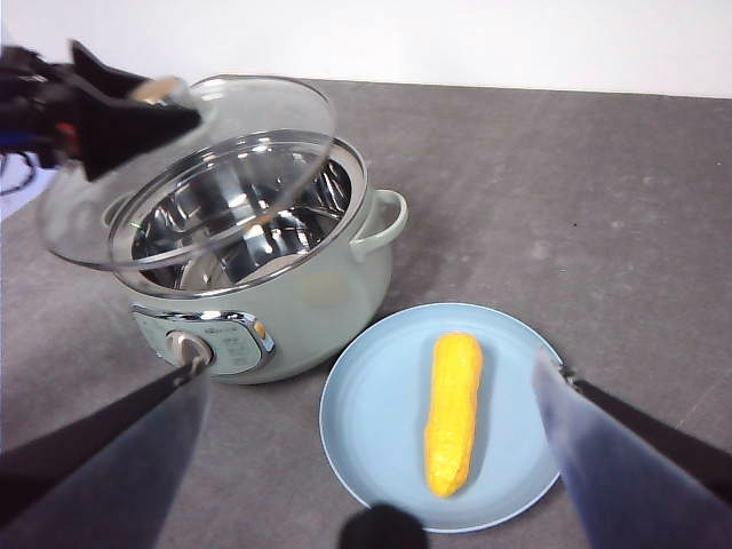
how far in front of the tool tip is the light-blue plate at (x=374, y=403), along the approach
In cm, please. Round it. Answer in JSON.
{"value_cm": 25}
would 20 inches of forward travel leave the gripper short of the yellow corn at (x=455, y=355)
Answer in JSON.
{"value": false}
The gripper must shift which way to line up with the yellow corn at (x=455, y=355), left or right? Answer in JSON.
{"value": "right"}
